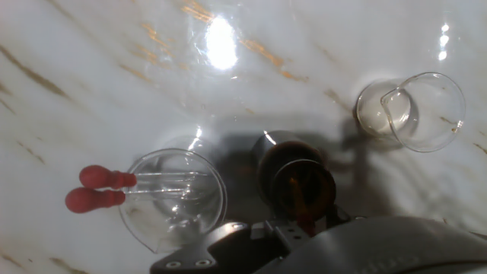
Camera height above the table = 0.314m
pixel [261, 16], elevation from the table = 0.000m
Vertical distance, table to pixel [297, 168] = 0.111m
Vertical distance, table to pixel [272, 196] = 0.112m
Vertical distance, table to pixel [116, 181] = 0.110m
